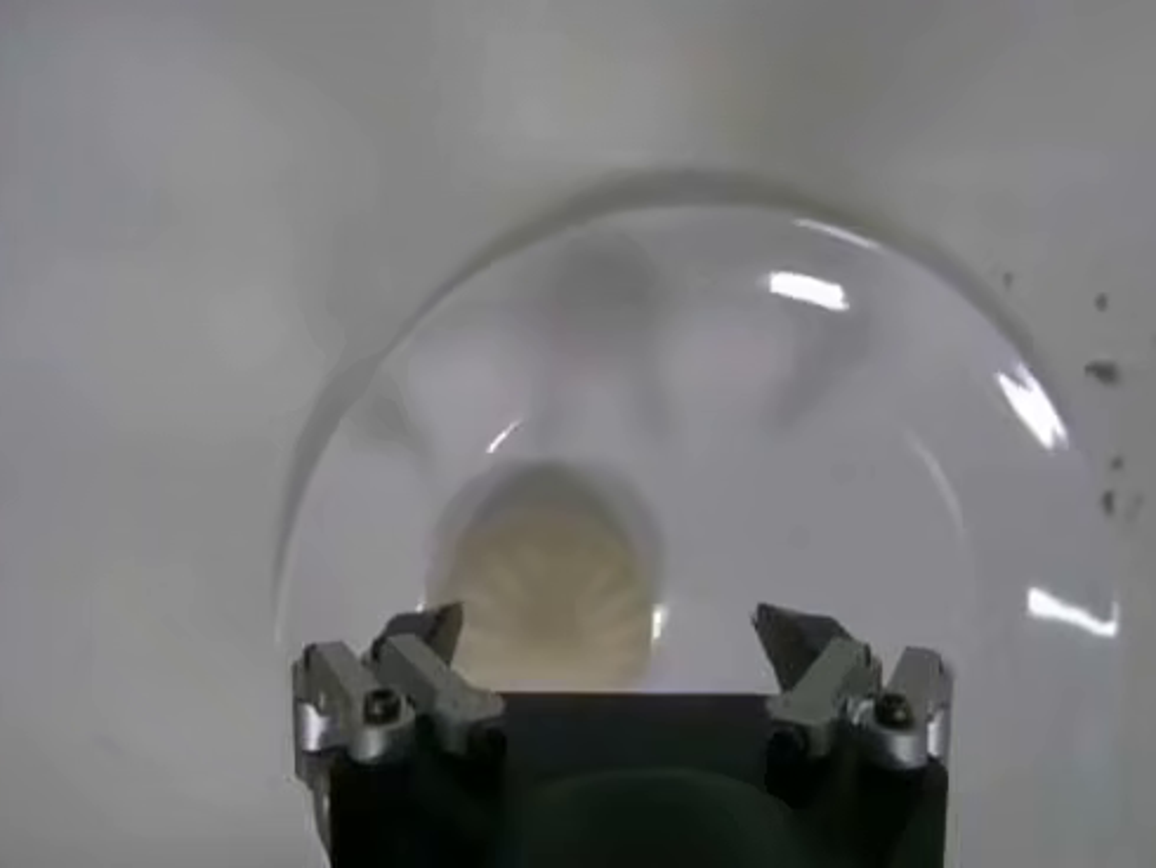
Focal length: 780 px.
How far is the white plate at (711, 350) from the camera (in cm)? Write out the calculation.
Physical span ≈ 29.8 cm
Edge pixels: (372, 379), (1117, 615)
Span in pixels = √((1117 − 372)² + (615 − 379)²) = 781 px
Depth = focal length × physical span / span in pixels = 780 × 29.8 / 781 = 29.8 cm
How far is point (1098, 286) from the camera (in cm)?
31.8
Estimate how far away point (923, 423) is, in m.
0.302
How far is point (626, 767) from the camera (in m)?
0.141
